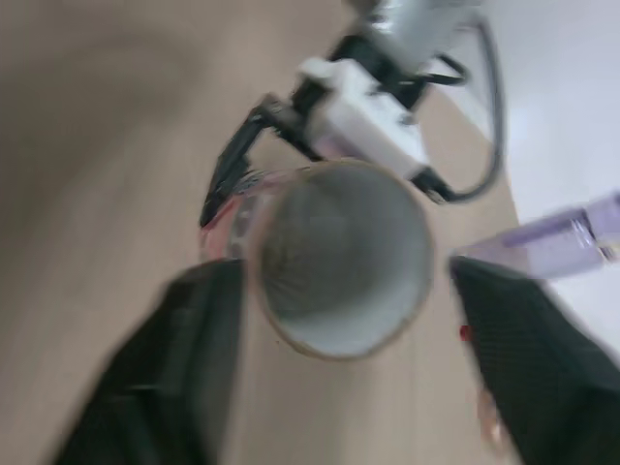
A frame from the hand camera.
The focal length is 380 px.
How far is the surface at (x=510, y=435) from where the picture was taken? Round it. I'd say 7 cm.
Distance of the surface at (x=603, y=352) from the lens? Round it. I'd estimate 6 cm.
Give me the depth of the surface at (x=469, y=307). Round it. 9 cm, roughly.
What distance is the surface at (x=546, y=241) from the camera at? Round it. The surface at (x=546, y=241) sits about 39 cm away.
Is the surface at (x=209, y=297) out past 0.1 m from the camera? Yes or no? no
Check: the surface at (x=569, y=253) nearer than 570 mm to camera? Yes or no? yes
